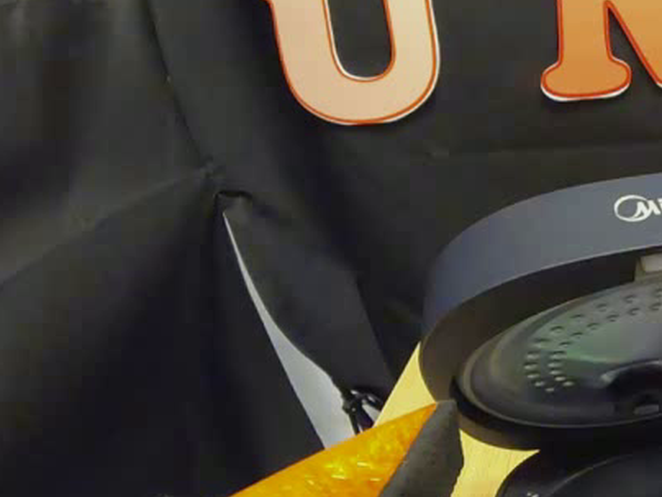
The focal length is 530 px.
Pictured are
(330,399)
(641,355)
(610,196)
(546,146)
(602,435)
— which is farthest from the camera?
(330,399)

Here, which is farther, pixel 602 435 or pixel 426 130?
pixel 426 130

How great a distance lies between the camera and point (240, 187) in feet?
3.292

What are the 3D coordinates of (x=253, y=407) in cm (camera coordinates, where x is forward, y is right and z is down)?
(109.7, -19.6, 38.0)

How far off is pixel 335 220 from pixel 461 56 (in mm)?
430

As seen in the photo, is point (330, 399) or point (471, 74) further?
point (330, 399)

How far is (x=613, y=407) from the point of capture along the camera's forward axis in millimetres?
278

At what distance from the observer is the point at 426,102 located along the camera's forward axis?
717 mm

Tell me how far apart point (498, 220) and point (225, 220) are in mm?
909

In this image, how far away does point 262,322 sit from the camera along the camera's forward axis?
3.800ft

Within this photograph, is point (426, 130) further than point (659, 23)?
Yes

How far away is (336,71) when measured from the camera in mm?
778

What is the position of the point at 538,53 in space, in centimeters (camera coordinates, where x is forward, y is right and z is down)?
(59.0, 25.2, -28.7)

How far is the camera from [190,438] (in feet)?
2.970

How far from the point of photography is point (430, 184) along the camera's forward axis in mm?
779

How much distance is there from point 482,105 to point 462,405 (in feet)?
1.733

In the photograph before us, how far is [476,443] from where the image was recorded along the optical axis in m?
0.594

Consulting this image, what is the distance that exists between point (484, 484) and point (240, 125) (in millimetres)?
757

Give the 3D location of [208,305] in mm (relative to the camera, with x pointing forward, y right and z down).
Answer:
(999, -244, 125)

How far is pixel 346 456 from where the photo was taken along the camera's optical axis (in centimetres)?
12.5

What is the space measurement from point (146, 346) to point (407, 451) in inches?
31.68

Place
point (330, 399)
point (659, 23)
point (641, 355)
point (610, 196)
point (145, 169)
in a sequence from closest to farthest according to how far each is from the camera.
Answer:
point (610, 196)
point (641, 355)
point (659, 23)
point (145, 169)
point (330, 399)

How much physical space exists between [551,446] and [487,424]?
0.075 m
